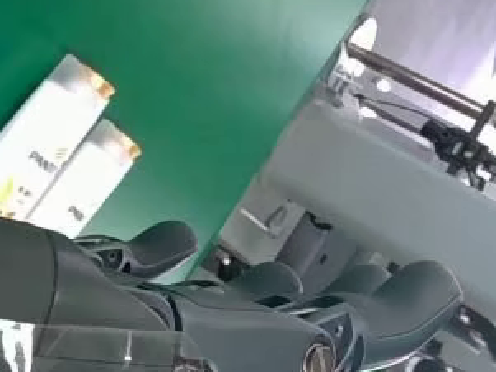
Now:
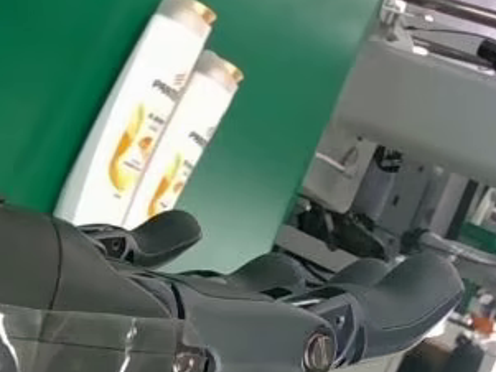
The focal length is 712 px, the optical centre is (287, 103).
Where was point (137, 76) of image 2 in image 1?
[14, 142]
